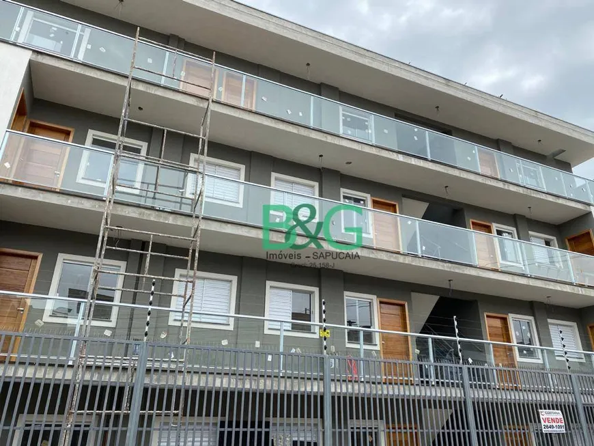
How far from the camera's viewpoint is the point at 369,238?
1139cm

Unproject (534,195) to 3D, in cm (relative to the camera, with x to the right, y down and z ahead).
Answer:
(773, -89, 1488)

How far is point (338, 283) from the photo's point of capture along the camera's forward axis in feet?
39.3

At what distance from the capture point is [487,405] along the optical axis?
7.64 meters

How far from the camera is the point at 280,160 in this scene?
12727mm

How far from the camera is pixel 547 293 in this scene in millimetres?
13859

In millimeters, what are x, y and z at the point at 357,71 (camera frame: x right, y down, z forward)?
(1854, -4650, 14047)

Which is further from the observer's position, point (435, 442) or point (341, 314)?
point (341, 314)

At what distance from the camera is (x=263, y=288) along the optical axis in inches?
439

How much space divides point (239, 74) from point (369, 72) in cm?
458

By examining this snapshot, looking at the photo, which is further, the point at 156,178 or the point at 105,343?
the point at 156,178

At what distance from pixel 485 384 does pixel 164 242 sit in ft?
23.5

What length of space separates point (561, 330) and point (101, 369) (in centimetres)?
1462

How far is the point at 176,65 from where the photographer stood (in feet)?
35.8

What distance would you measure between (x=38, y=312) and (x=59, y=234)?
9.13 ft

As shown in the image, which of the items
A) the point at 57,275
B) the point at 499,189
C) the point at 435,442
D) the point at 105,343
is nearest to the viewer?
the point at 105,343

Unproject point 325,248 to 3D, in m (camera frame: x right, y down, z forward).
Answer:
(0.68, 0.61, 11.02)

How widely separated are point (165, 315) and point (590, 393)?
813 centimetres

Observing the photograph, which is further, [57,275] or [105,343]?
[57,275]

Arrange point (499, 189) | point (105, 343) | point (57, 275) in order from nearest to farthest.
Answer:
point (105, 343) → point (57, 275) → point (499, 189)

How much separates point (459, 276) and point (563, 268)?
391cm

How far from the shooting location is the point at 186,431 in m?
5.64

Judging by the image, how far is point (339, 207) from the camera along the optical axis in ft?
36.9
